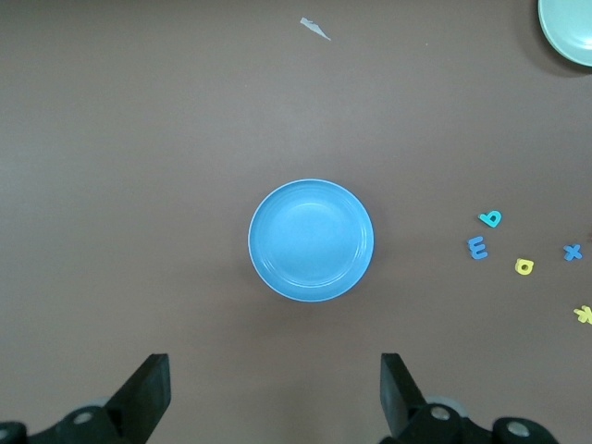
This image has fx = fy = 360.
Gripper needs to go left or right to reach the blue plate seen at column 311, row 240?
right

How much more forward travel do the fingers need to be level with the blue plate seen at column 311, row 240? Report lengths in inches. Number only.
16.7

